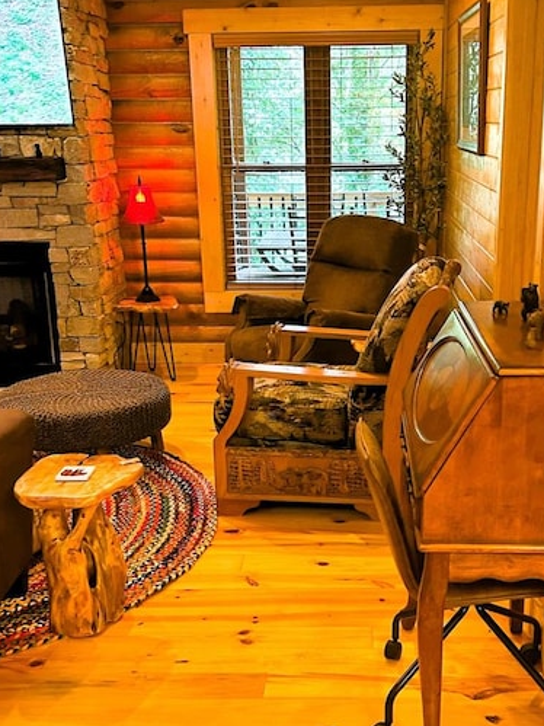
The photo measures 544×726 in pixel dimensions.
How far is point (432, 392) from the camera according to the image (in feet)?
7.41

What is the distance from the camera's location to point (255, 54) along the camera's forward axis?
5.78 metres

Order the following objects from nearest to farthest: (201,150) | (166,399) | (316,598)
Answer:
(316,598)
(166,399)
(201,150)

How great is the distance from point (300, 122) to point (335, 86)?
1.04ft

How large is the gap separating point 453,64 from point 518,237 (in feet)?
6.83

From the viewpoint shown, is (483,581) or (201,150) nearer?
(483,581)

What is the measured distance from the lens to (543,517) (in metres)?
1.92

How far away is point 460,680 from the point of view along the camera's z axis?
2536 millimetres

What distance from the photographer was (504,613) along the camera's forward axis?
245 cm

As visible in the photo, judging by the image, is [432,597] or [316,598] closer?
[432,597]

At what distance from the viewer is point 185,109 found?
19.2 ft

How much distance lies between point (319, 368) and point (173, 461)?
112cm

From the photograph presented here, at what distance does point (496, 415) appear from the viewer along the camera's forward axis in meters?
1.86

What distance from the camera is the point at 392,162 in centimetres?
585

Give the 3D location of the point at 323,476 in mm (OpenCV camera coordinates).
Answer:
(211, 463, 3591)

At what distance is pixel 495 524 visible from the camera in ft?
6.32

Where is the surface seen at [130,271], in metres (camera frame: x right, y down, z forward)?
(-0.95, -0.61, 6.11)

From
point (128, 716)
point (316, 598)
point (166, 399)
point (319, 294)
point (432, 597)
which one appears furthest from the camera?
point (319, 294)

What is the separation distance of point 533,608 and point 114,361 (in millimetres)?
3658

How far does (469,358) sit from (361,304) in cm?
269

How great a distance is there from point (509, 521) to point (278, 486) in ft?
5.88

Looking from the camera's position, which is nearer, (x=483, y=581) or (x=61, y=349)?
(x=483, y=581)

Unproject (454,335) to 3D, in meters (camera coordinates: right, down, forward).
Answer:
(0.48, -0.07, 2.33)
